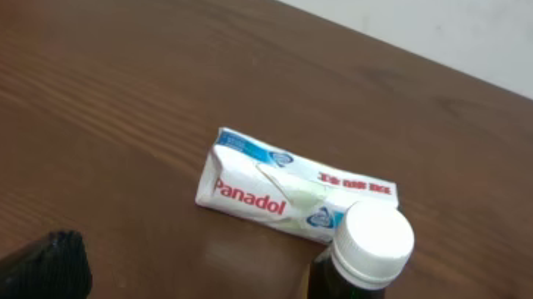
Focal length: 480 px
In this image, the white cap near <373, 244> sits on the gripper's right.
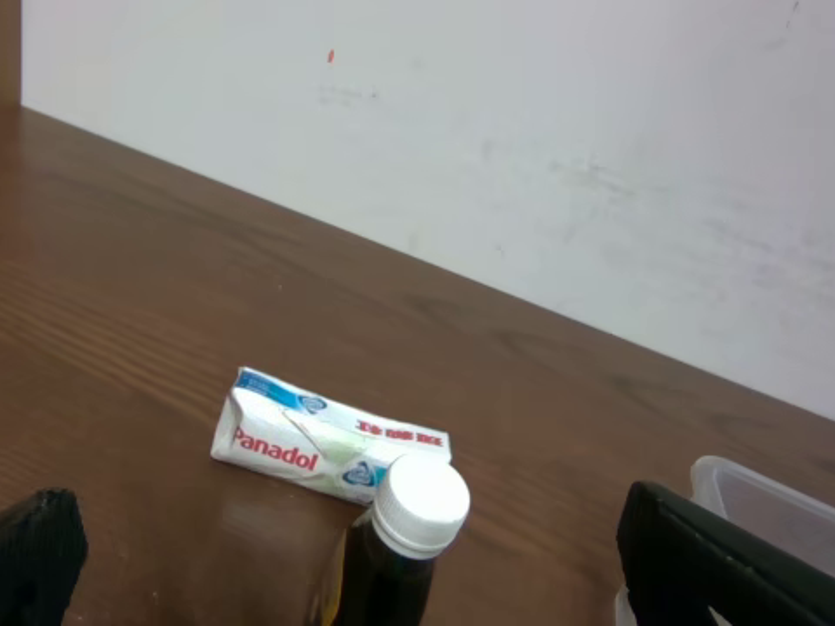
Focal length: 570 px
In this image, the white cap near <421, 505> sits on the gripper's right.
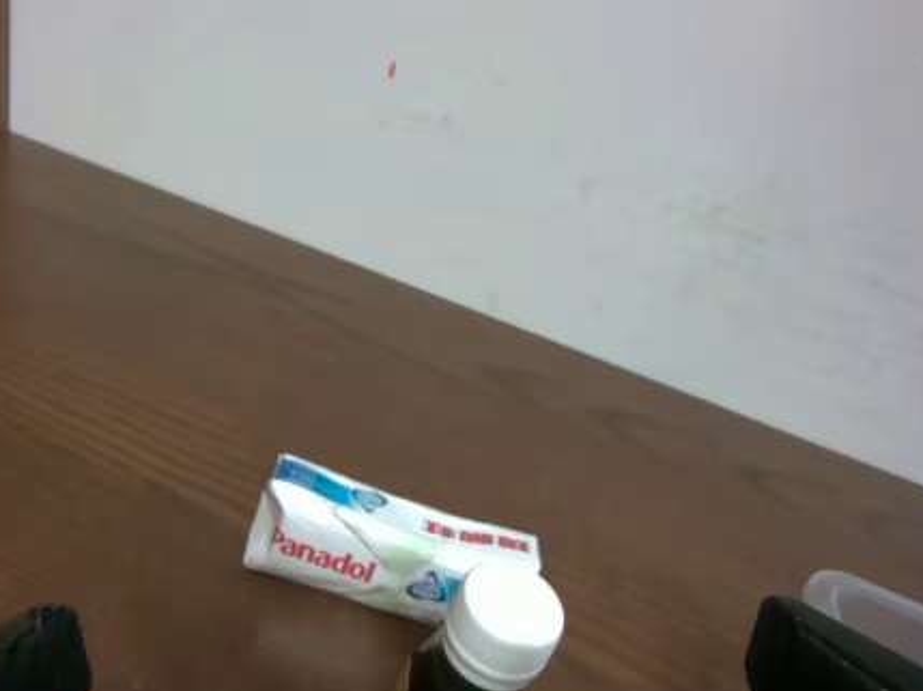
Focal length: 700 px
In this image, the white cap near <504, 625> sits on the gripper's right.
